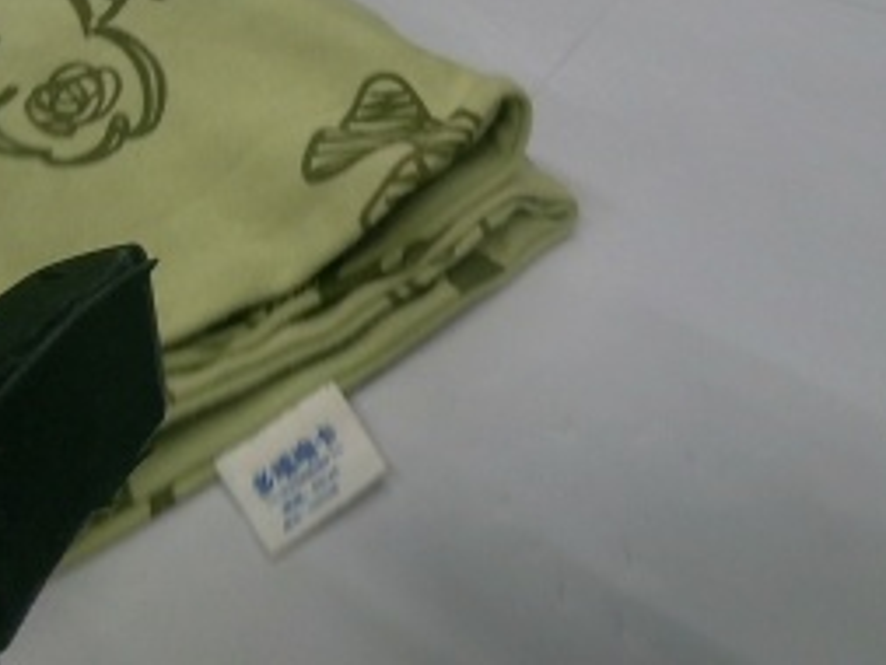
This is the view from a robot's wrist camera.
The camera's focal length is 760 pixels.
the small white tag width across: 25 mm
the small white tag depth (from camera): 141 mm
